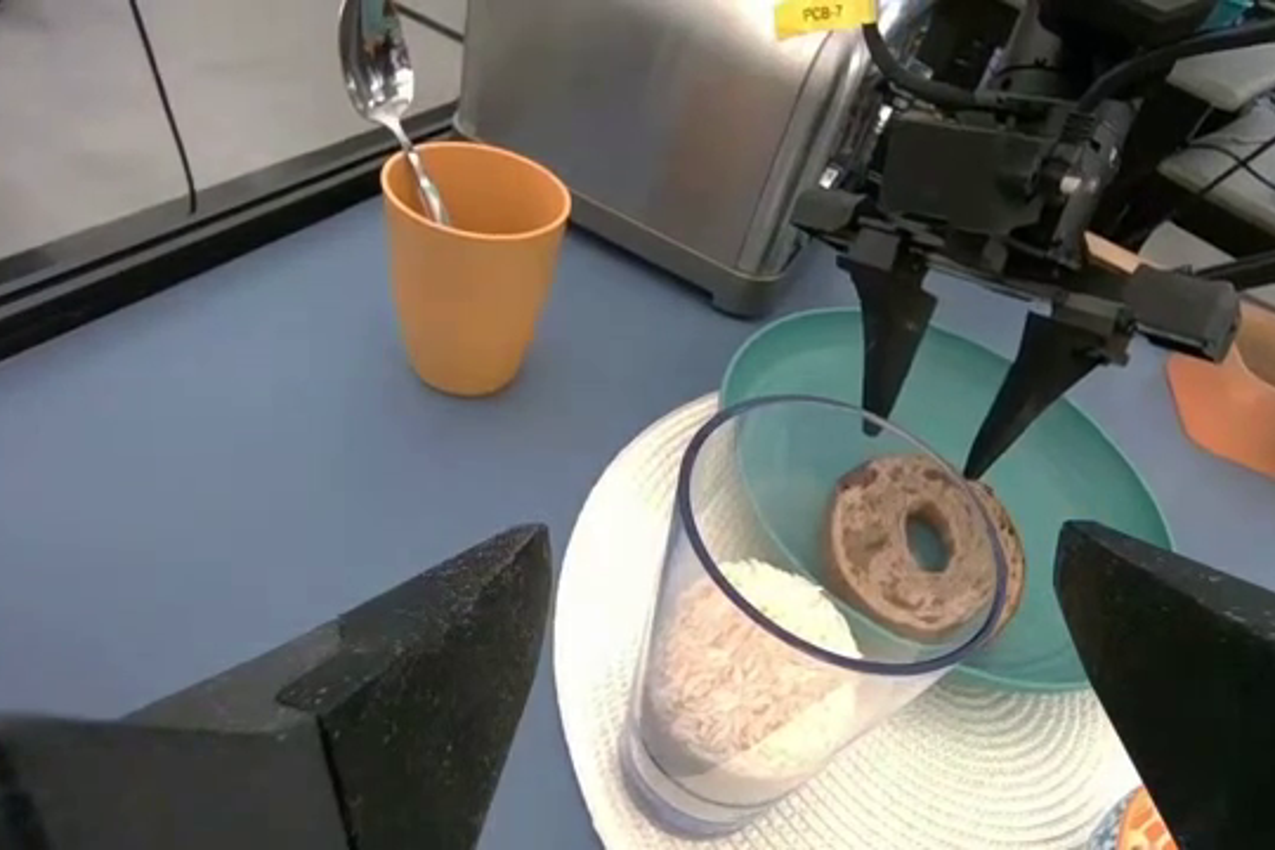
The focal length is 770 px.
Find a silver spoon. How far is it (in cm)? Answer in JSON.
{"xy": [383, 69], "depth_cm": 31.3}
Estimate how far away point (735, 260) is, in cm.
48.0
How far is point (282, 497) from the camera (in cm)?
31.9
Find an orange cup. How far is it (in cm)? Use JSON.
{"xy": [471, 260], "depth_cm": 32.2}
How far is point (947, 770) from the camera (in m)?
0.312
